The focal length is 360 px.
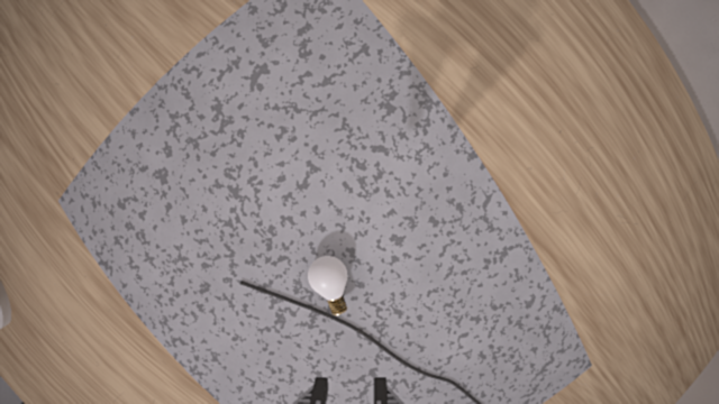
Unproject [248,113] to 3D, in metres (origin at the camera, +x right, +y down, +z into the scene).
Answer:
(-0.086, -0.068, 0.262)

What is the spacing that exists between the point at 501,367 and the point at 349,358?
15.0cm

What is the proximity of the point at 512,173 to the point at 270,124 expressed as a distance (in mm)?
198

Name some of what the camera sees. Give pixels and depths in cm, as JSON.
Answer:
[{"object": "bulb", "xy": [329, 282], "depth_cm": 25.4}]

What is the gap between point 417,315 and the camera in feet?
0.96

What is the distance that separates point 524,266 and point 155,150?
1.092 ft

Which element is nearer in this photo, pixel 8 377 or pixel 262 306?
pixel 262 306

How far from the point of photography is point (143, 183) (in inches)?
10.62

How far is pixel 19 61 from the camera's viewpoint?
243 millimetres

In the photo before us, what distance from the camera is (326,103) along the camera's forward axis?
262mm

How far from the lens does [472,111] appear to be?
26.4cm

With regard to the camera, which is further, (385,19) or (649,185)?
(649,185)

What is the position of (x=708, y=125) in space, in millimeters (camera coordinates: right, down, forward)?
(547, -121, 358)

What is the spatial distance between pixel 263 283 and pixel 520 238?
22.1 centimetres

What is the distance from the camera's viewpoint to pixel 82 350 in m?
0.30

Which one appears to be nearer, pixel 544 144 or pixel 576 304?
pixel 544 144

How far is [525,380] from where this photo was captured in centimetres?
31.1

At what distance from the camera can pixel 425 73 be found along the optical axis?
0.26 m
